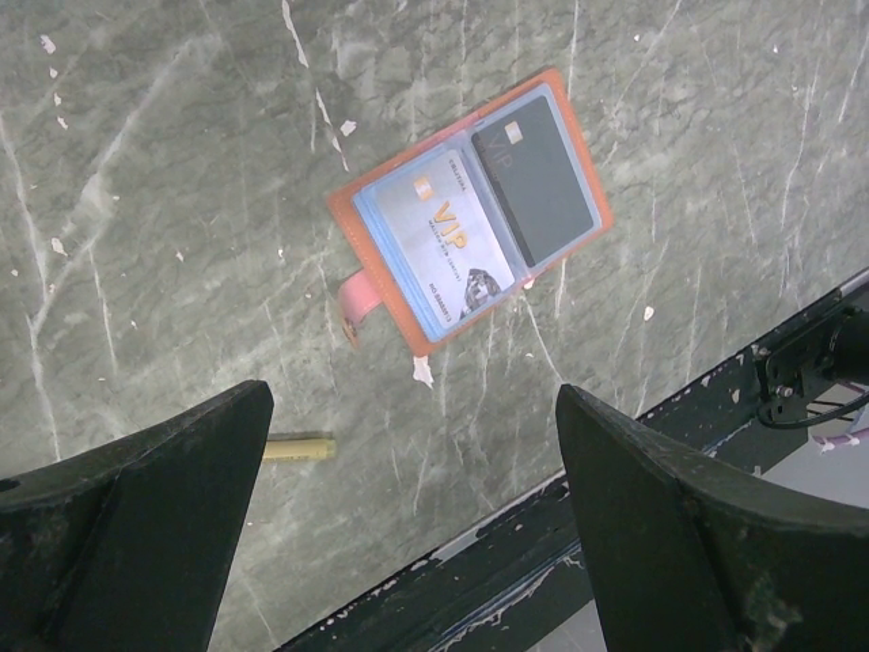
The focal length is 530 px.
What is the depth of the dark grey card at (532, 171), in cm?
31.7
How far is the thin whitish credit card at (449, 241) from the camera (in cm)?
30.1
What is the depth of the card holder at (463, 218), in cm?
30.4
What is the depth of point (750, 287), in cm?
42.2
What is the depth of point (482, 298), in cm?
31.3
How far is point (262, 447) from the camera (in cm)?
14.5
